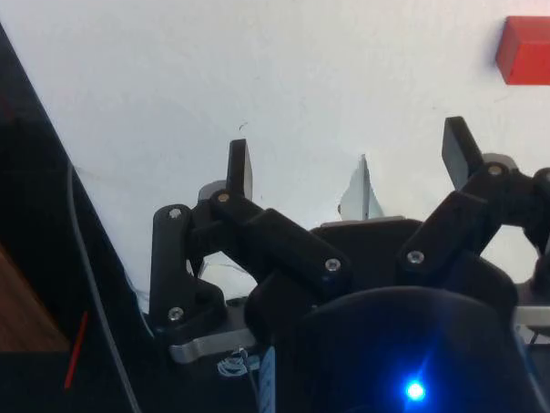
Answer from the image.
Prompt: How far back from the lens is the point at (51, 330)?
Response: 106.9 cm

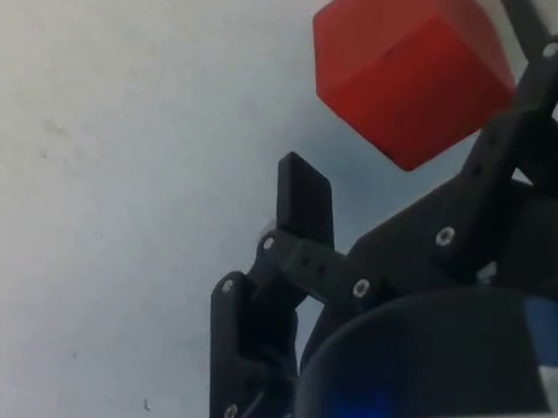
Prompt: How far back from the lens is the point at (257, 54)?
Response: 28.6 cm

